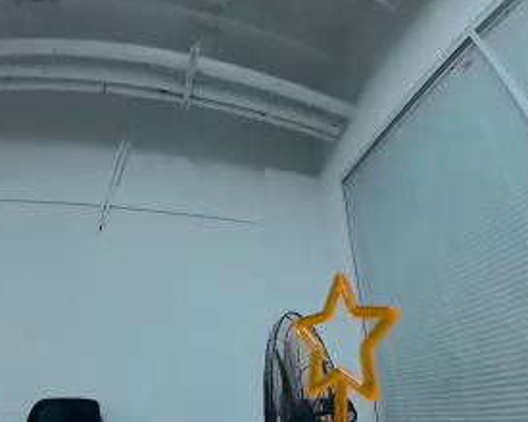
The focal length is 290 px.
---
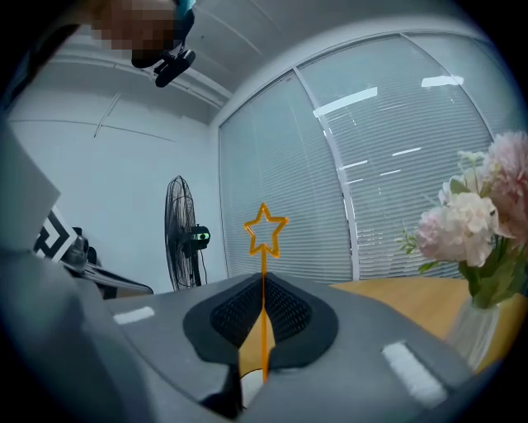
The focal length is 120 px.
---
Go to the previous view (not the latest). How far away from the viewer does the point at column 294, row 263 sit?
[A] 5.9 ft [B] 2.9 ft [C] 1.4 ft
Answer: A
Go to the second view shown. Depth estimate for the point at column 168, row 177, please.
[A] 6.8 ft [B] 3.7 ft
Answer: B
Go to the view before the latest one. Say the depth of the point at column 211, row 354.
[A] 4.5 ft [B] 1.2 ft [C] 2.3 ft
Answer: A
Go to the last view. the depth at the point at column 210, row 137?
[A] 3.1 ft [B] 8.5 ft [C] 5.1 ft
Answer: C
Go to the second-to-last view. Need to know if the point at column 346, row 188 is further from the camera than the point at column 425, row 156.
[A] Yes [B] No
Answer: A
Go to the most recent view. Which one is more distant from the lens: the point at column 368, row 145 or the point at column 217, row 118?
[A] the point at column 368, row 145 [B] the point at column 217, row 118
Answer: B
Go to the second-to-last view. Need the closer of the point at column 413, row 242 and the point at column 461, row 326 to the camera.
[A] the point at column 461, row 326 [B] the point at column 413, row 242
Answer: A
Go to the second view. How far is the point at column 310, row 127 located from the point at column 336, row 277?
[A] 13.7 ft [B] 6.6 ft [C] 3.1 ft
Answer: C
